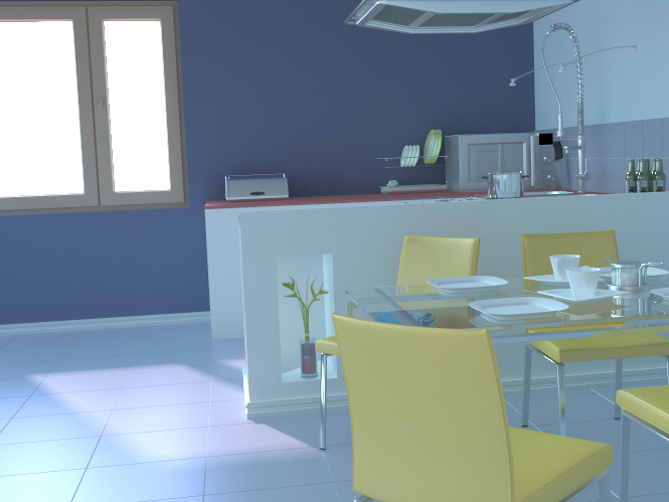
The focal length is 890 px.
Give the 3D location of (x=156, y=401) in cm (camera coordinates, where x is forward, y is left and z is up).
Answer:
(380, 74, -63)

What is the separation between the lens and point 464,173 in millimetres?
5363

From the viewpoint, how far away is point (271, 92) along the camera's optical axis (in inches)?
219

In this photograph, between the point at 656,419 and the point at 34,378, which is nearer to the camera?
the point at 656,419

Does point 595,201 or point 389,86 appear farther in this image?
point 389,86

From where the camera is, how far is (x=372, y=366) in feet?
5.43

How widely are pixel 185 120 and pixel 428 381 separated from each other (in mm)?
4207

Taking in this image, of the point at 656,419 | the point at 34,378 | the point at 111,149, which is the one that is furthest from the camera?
the point at 111,149

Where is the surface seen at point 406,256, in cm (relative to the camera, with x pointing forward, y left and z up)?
(326, -27, -2)

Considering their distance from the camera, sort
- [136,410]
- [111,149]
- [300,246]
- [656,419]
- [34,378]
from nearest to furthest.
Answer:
[656,419]
[300,246]
[136,410]
[34,378]
[111,149]

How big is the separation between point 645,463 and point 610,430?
0.34 metres

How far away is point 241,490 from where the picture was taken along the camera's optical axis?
2.74 m

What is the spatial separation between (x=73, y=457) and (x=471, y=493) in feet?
6.40

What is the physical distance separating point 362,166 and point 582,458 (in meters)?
4.04

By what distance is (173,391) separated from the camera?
13.0 feet

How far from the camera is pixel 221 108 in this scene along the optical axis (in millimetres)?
5529

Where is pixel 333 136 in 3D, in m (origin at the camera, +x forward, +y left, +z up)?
(5.63, 0.01, 0.72)

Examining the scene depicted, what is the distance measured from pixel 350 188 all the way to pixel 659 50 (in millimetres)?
2211

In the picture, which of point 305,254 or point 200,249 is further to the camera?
point 200,249

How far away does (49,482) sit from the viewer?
9.53 ft

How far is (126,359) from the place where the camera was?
15.3ft

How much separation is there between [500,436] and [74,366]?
3.41 m

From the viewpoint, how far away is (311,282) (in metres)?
3.83
